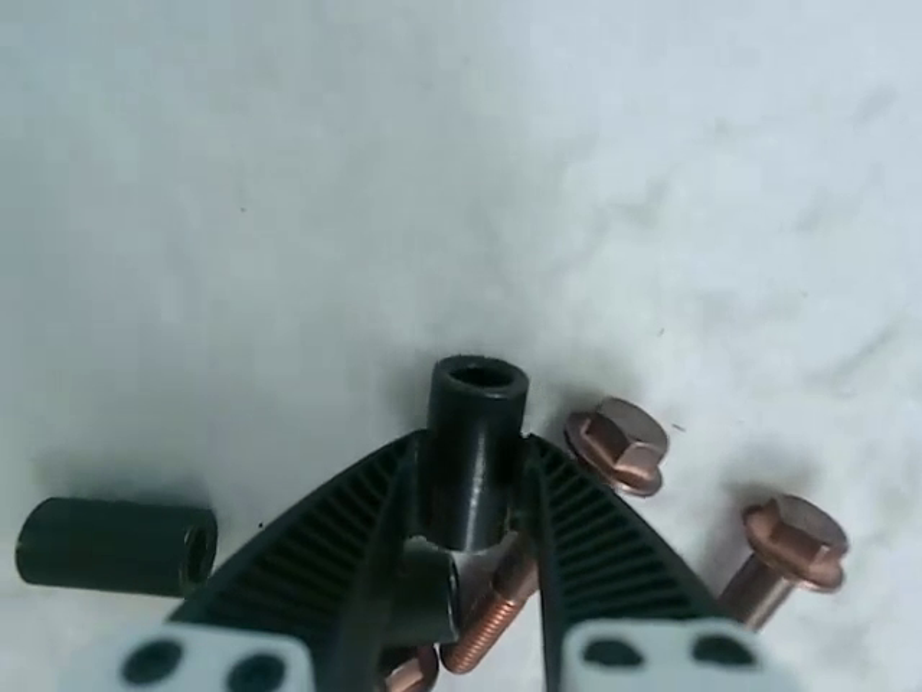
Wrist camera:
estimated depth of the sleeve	4.4 in
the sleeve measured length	1.4 in
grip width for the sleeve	0.6 in
